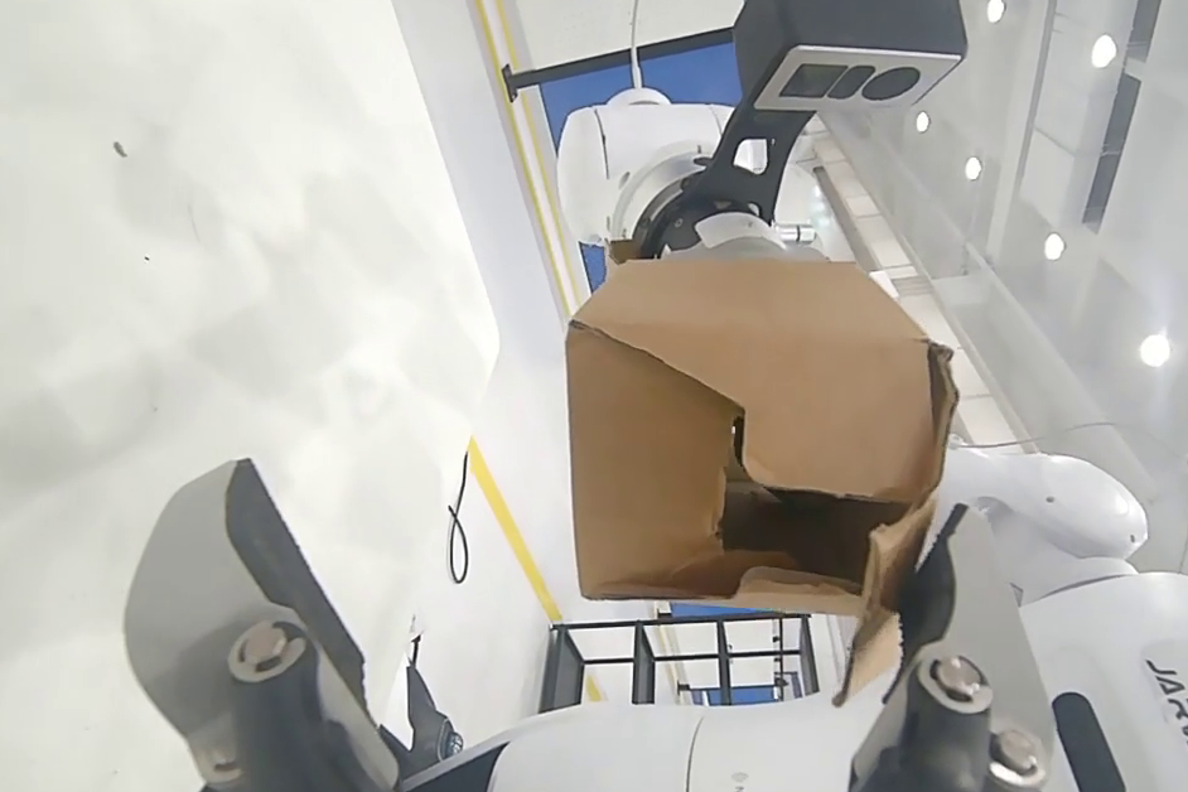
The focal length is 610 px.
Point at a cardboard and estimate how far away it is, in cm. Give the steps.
Position in the image: (758, 413)
Edges: (568, 400), (936, 484)
Apparent size = sqrt((936 - 568)^2 + (484 - 400)^2) = 377 px
Actual size ≈ 7.8 cm
Distance from the camera = focal length * actual size / apparent size = 610 * 7.8 / 377 = 12.6 cm
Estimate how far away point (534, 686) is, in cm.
232.8
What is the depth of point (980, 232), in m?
5.524
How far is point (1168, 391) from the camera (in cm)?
386.1
